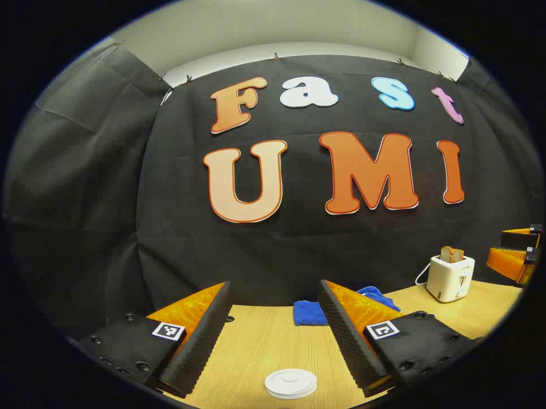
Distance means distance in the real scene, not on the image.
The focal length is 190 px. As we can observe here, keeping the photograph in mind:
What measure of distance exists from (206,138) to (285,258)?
0.622 meters

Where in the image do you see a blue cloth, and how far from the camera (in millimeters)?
[308,312], 494 millimeters

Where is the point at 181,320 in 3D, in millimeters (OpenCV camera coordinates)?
(-53, 76, 74)

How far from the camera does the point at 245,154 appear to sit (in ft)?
2.104

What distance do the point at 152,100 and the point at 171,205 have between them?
662mm

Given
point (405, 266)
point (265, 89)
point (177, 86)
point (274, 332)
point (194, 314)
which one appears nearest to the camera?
point (194, 314)

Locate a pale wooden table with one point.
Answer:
(260, 346)

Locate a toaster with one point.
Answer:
(450,277)

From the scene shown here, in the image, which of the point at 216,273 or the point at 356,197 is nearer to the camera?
the point at 356,197

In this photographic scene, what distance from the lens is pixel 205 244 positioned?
2.076 feet

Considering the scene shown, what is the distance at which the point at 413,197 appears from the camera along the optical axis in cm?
50.8

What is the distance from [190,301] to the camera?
10.0cm

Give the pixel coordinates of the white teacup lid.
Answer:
[290, 383]

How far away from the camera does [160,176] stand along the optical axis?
0.653 m

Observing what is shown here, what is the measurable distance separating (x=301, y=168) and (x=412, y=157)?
1.455 feet

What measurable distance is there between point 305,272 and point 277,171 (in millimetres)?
416

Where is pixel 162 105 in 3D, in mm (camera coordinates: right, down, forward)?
(-595, -612, 707)

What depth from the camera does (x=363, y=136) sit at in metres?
0.555

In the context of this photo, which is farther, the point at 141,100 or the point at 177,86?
the point at 177,86

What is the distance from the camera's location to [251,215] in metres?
0.621

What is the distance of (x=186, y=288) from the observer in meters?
0.624

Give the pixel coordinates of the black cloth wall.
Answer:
[95,227]
